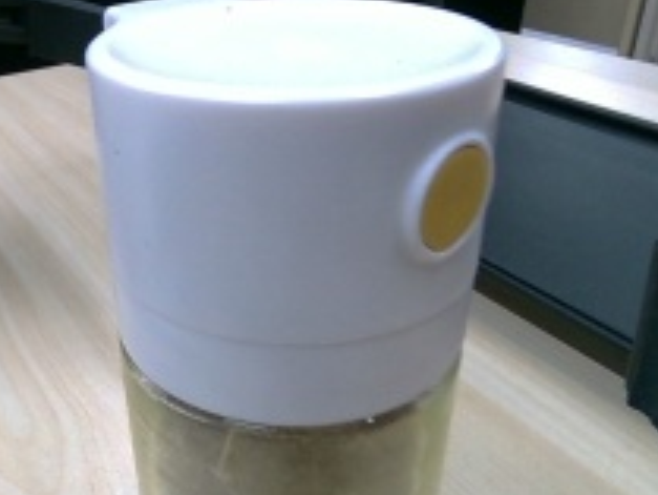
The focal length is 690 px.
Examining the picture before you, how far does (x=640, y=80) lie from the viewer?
0.542m

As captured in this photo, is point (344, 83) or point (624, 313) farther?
point (624, 313)

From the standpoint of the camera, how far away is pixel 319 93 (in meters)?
0.081

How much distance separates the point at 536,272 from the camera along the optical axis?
0.946 feet

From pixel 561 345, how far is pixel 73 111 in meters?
0.345

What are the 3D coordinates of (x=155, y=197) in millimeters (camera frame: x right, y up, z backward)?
(-23, 7, -89)

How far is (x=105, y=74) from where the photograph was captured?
8.8 cm

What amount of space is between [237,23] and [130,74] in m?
0.031

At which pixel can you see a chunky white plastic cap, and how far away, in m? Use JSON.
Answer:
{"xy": [294, 193], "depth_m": 0.086}

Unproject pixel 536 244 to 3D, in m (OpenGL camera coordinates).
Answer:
(0.087, 0.002, -0.309)

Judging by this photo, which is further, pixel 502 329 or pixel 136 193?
pixel 502 329

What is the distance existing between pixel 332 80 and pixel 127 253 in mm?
40

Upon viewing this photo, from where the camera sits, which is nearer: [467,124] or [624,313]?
[467,124]

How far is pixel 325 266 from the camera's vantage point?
9.2cm

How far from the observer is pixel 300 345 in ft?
0.322

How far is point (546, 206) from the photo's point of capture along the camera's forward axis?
13.40 inches

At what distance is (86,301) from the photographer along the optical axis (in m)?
0.269

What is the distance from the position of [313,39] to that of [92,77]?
0.034 meters
